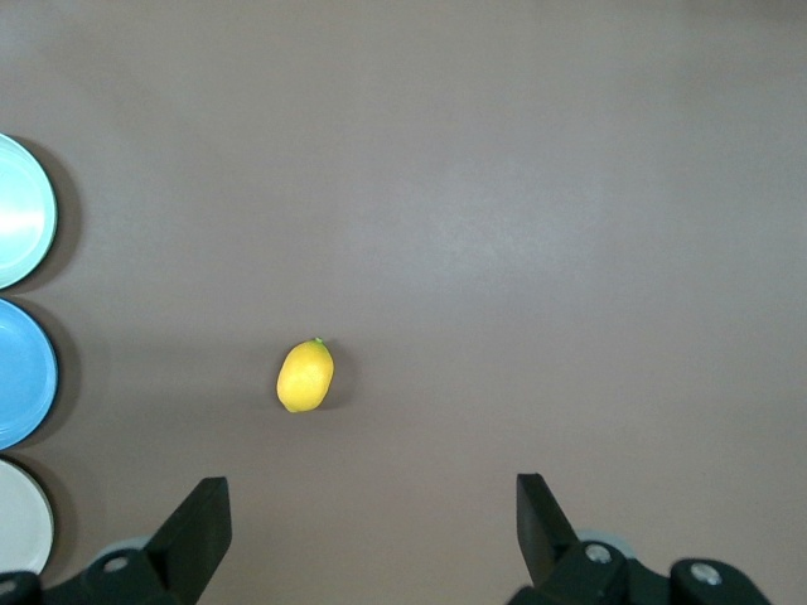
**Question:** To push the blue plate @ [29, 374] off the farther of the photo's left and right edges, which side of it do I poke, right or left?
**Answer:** Left

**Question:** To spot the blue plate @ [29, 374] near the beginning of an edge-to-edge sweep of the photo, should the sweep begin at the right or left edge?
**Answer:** Left

